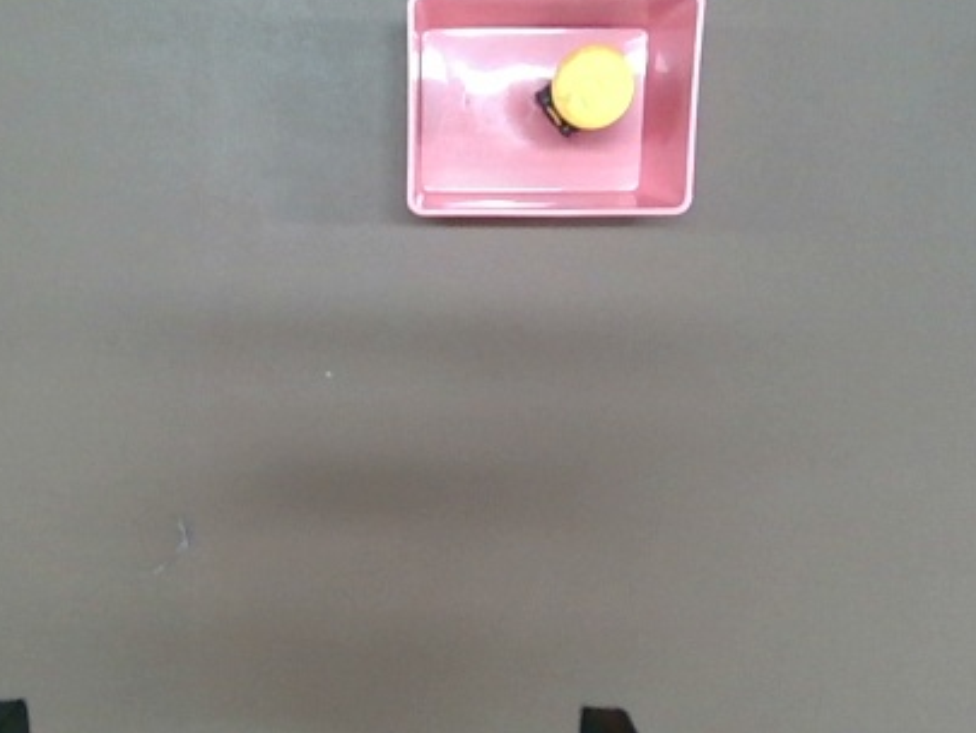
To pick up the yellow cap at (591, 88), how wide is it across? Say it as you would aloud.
Four centimetres
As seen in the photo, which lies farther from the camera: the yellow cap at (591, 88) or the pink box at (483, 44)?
The pink box
